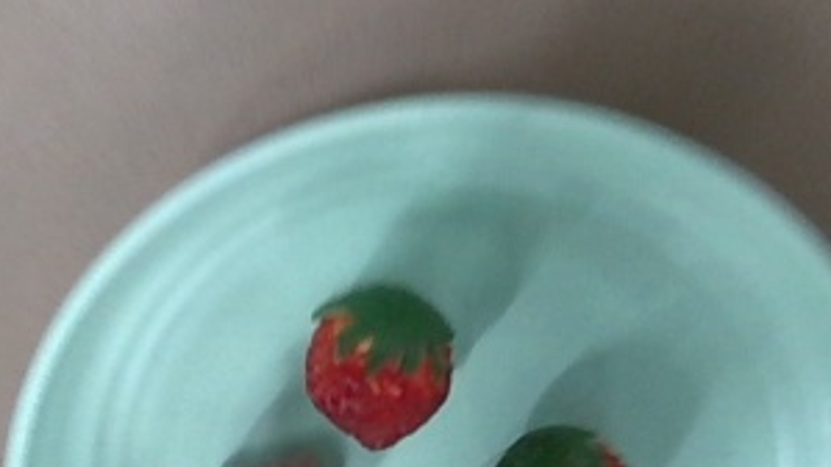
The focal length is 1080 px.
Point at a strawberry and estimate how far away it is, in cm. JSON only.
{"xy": [379, 348], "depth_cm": 21.5}
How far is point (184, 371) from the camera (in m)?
0.241
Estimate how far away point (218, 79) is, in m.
0.227
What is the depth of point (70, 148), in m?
0.231
